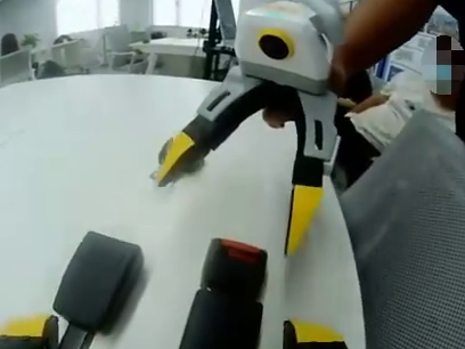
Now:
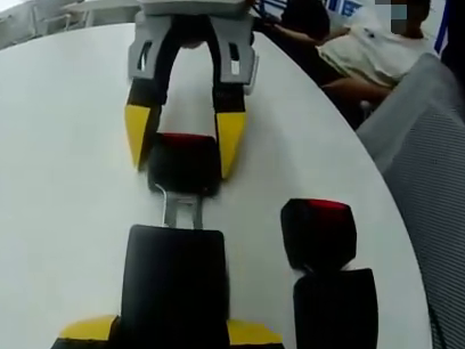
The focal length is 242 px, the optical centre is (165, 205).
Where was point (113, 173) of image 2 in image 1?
[103, 201]
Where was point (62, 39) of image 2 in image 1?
[114, 82]
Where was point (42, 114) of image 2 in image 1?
[74, 148]
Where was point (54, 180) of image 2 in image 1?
[65, 197]
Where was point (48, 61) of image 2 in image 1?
[95, 101]
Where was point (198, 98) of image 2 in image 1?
hidden
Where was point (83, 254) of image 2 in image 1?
[64, 246]
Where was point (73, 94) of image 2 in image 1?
[102, 137]
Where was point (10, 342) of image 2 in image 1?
[0, 284]
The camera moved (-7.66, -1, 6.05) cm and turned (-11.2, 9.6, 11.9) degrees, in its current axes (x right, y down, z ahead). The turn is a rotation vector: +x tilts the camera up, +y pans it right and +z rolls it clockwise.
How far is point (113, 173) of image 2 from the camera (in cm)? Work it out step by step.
In image 1: (103, 201)
Lens distortion: small
Without the rotation = (103, 201) rotated by (11.2, -9.6, -11.9) degrees = (51, 170)
Shift in x = 51 − 113 = -62 px
Pixels from centre = 51 − 165 = -114 px
Depth = (focal length × move right − pixels from centre × move ahead) ÷ shift = (242 × (-7.66) − (-114) × 6.05) ÷ (-62) = (-1853.72 − (-689.7)) ÷ (-62) = -1164.02 ÷ (-62) = 18.8 cm
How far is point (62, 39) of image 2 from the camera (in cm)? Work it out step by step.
In image 1: (114, 82)
Lens distortion: too large to triangulate
Depth ≈ 48.8 cm
